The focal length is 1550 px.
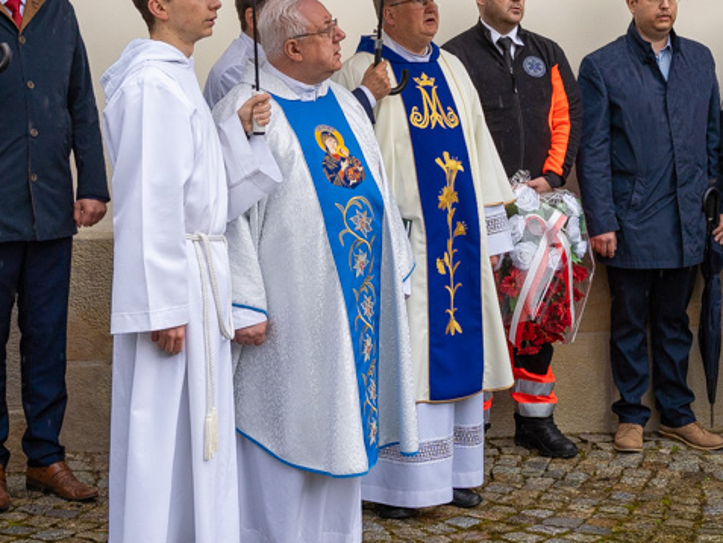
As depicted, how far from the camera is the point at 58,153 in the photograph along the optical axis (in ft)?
19.8

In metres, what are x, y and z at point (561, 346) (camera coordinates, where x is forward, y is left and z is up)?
(7.32, -0.95, -0.36)

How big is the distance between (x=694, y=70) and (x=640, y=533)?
2.41m

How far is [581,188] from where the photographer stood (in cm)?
701

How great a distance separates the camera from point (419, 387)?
5.90 metres

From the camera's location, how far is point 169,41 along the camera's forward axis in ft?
15.3

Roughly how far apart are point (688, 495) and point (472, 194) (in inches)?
59.6

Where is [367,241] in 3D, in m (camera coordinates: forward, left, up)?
(5.23, -0.02, 0.10)

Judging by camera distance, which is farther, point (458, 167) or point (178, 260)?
point (458, 167)

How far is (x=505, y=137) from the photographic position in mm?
6728

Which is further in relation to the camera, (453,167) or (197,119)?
(453,167)

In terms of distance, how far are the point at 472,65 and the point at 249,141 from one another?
215 centimetres

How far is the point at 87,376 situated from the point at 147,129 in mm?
2745

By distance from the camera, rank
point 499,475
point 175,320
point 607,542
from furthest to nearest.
1. point 499,475
2. point 607,542
3. point 175,320

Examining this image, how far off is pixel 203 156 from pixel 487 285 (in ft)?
6.23

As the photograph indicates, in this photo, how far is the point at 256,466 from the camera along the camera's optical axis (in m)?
5.13

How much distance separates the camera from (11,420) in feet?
22.3

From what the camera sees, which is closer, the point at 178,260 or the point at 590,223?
the point at 178,260

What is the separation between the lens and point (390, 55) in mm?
5998

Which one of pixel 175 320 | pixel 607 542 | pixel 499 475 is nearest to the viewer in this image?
pixel 175 320

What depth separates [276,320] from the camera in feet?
16.6

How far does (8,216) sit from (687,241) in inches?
117

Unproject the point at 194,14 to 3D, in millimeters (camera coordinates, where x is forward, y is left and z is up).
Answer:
(4640, 496, 766)
